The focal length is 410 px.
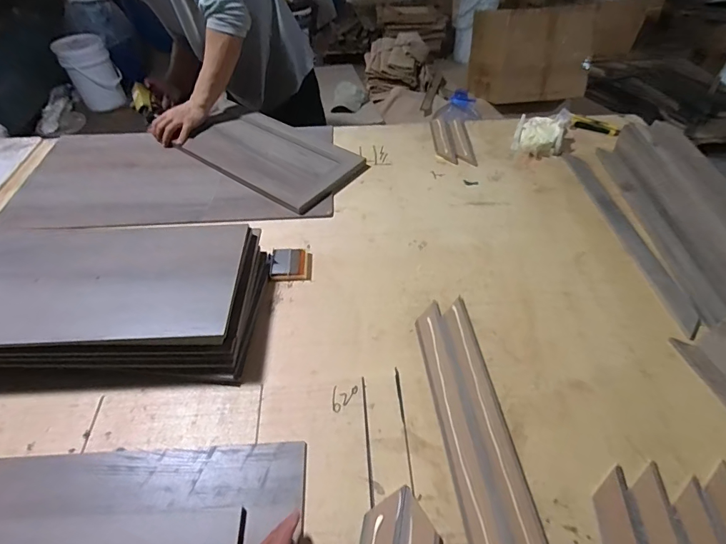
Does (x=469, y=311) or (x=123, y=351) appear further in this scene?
(x=469, y=311)

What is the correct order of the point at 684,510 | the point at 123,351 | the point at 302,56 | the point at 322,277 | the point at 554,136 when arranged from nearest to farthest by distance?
the point at 684,510, the point at 123,351, the point at 322,277, the point at 554,136, the point at 302,56

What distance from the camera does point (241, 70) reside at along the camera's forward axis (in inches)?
48.52

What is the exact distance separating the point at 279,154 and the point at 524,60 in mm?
1395

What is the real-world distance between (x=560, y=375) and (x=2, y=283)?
851mm

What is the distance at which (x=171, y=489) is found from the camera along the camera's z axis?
1.708ft

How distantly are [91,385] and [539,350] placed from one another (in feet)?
2.25

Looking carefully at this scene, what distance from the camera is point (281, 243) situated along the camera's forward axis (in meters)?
0.79

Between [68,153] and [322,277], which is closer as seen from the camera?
[322,277]

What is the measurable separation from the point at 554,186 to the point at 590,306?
0.32 metres

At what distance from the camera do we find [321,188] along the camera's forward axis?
35.73 inches

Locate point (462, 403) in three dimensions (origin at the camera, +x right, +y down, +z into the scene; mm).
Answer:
(143, 189, 590)

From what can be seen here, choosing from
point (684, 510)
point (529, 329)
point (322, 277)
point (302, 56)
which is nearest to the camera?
point (684, 510)

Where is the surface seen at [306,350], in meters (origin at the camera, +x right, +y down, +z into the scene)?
(-0.090, 0.126, 0.663)

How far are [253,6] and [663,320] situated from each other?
1237mm

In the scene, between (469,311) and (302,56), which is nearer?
(469,311)

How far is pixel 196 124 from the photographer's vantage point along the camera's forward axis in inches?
41.83

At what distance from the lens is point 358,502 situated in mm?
513

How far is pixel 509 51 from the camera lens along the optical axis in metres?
1.83

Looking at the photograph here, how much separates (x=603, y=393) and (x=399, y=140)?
28.83 inches

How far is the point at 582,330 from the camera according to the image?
0.67 metres

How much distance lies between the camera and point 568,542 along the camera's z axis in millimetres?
484

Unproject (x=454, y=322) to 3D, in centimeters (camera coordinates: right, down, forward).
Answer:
(15.2, 8.3, 68.2)
